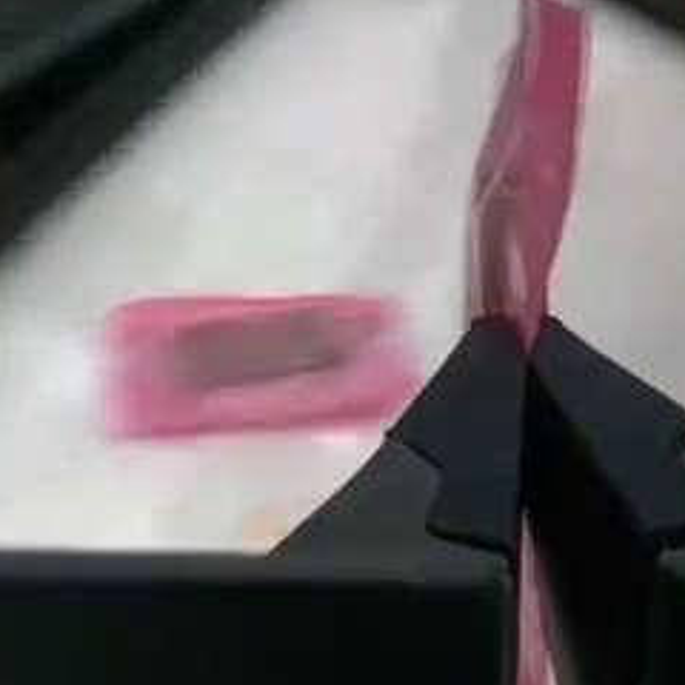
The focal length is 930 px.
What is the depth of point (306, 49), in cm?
47.4
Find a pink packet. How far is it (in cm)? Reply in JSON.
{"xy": [232, 363], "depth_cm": 34.6}
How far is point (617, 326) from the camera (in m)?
0.418
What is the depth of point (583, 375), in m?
0.088
